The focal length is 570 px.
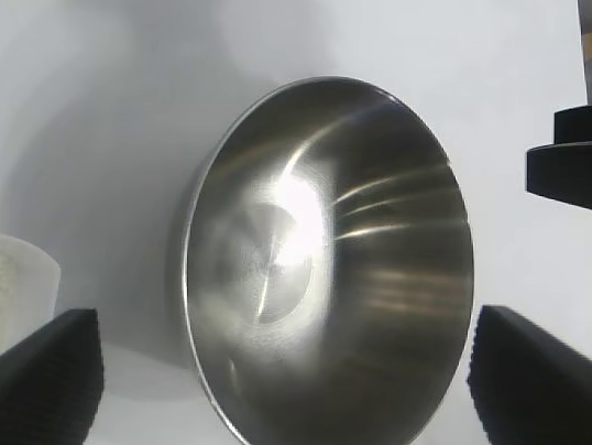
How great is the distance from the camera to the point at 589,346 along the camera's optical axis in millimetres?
667

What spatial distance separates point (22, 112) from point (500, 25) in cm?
42.5

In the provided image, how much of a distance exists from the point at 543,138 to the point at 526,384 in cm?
54.5

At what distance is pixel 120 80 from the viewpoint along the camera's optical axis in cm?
35.6

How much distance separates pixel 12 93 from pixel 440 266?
0.916 ft

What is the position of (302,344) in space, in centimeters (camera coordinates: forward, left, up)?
(39.4, -0.4, -8.5)

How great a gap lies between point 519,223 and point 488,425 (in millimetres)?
485

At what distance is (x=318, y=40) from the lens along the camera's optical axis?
17.85 inches

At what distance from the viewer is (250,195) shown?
15.03 inches

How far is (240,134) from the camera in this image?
32.3 centimetres

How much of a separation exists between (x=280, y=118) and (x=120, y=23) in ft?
0.398

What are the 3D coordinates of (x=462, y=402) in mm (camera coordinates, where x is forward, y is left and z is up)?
(500, -145, -157)

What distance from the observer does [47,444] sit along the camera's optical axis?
0.323ft

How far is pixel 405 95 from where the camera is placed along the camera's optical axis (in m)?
0.475

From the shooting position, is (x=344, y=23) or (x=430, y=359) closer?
(x=430, y=359)

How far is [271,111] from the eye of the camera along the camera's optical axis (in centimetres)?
32.2

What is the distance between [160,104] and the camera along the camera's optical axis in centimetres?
37.1

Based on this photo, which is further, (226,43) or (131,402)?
(226,43)

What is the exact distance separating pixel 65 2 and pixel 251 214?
0.560 ft

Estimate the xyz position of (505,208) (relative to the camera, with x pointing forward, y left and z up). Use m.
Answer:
(0.551, -0.202, 0.013)
